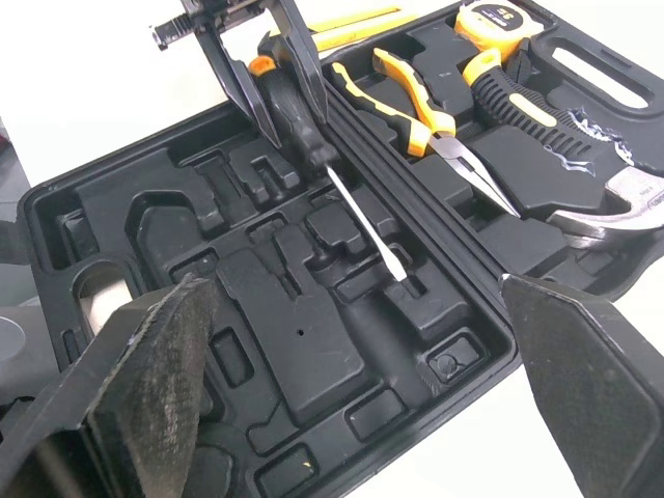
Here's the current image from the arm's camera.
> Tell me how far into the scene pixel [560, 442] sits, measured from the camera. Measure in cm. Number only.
7.6
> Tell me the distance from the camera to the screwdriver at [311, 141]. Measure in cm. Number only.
24.5
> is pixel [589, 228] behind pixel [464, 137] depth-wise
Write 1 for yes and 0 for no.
0
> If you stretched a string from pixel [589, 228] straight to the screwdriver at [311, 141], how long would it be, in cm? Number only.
16.3
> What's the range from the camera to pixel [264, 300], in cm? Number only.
20.7
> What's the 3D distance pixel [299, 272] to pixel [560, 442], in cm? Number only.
15.4
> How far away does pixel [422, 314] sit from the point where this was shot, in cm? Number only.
20.1
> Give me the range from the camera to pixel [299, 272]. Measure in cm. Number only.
21.5
